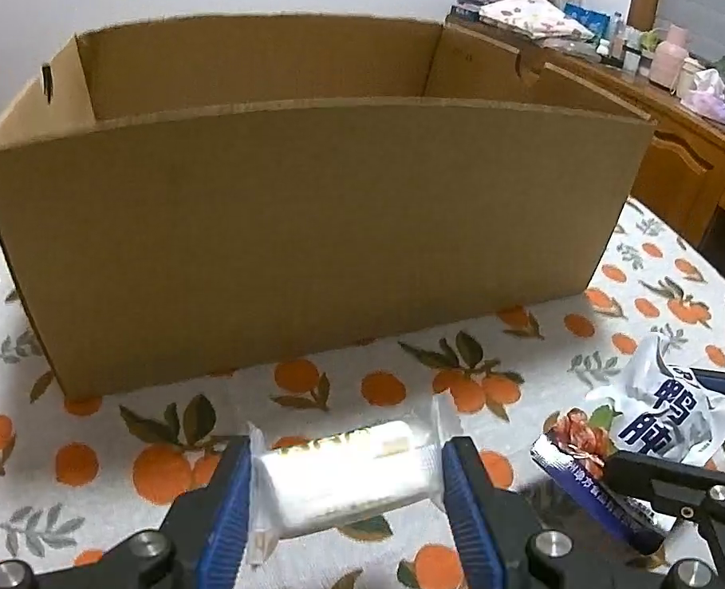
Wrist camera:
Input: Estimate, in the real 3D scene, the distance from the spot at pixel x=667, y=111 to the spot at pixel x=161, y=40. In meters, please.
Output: Around 1.40 m
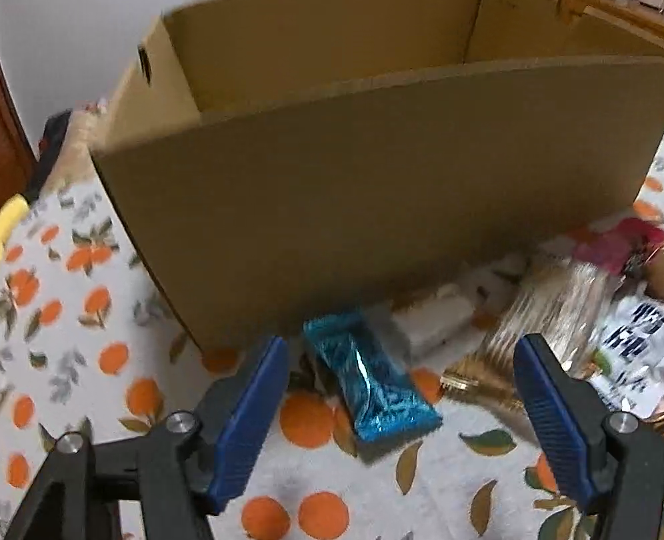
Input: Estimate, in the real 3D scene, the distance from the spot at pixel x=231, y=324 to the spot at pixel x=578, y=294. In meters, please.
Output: Around 0.16 m
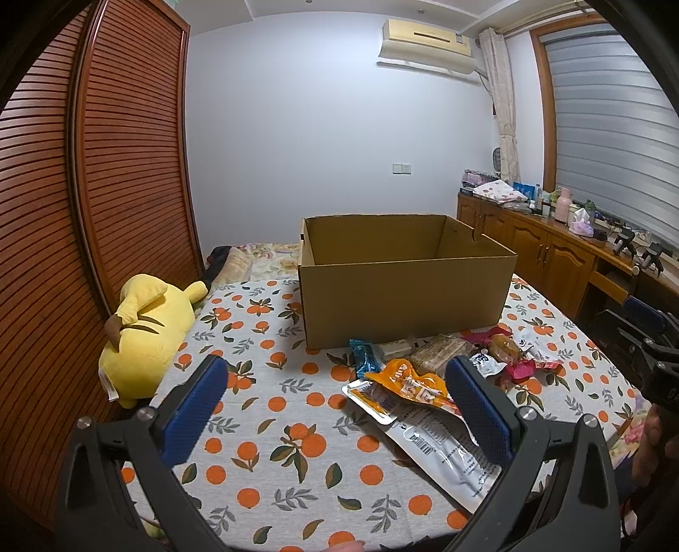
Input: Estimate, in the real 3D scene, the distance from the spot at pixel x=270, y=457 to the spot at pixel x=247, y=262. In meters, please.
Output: Around 1.08 m
